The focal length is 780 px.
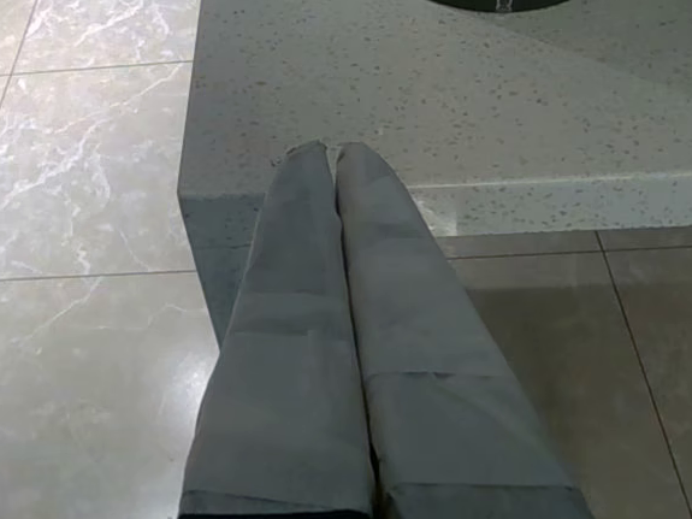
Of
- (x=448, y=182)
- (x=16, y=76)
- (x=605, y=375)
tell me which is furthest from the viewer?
(x=16, y=76)

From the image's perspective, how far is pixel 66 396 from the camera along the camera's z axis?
1.61 metres

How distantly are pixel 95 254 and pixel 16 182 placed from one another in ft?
1.24

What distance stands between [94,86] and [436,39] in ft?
6.44

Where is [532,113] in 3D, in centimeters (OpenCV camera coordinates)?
(10.2, -8.2, 44.2)

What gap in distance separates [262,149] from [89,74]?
2.01 m

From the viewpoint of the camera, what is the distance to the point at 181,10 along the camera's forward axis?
2.35 metres

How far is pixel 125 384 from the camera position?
1.63 m

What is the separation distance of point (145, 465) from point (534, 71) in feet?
4.17

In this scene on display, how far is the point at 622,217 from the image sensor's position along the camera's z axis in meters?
0.43

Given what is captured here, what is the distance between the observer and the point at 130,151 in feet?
6.80

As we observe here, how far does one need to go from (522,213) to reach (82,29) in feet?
6.64

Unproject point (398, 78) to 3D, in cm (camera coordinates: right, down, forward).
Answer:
(3.0, -10.8, 46.6)

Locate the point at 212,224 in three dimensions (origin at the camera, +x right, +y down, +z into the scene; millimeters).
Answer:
(-76, -20, 436)

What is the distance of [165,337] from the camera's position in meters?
1.70

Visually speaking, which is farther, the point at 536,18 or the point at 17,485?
the point at 17,485

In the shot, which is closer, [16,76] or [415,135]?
[415,135]

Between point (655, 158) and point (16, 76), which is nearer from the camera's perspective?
point (655, 158)

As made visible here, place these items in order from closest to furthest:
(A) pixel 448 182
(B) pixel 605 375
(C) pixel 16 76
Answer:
1. (A) pixel 448 182
2. (B) pixel 605 375
3. (C) pixel 16 76

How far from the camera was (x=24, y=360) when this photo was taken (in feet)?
5.48

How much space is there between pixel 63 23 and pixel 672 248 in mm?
1671

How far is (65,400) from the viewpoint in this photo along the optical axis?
1.61m

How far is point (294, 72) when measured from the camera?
475 mm
